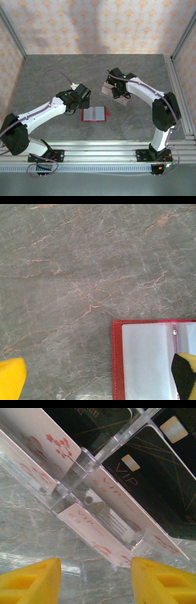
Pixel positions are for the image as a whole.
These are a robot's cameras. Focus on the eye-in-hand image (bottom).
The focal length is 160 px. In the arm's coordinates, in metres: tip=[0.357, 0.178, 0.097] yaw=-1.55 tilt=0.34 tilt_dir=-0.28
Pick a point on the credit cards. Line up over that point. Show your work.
Credit cards: pixel (93, 530)
Where the gripper would land: (89, 535)
Gap right in the picture ≈ 0.003 m
Gap up in the picture ≈ 0.006 m
Picture right, in the arm's axes = (cos(yaw), sin(yaw)) = (cos(-1.55), sin(-1.55)) = (0.021, -1.000)
Picture up, in the arm's axes = (-sin(yaw), cos(yaw)) = (1.000, 0.021)
Move = gap right × picture right + gap up × picture up = 0.003 × (0.021, -1.000) + 0.006 × (1.000, 0.021) = (0.006, -0.003) m
Target = tip + move = (0.357, 0.178) + (0.006, -0.003) = (0.363, 0.175) m
Length of the move = √(0.006² + (-0.003)²) = 0.007 m
Lined up already (within 0.02 m)? 0.007 < 0.02, so yes
